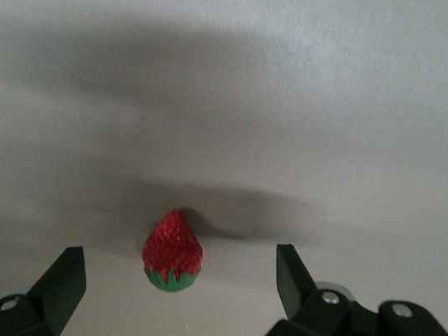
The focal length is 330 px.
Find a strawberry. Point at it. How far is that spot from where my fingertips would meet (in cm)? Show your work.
Where the fingertips would meet: at (181, 253), depth: about 16.4 cm
Strawberry: at (171, 251), depth: about 16.2 cm
Ahead = object depth - fingertip depth = 16.2 - 16.4 = -0.2 cm
Right of the fingertips: about -0.5 cm
Down from the fingertips: about -0.2 cm
Total distance = sqrt(ahead^2 + right^2 + down^2) = sqrt((-0.2)^2 + (-0.5)^2 + (-0.2)^2) = 0.6 cm
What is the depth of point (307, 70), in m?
0.158
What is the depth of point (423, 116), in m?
0.162
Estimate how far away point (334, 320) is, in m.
0.094
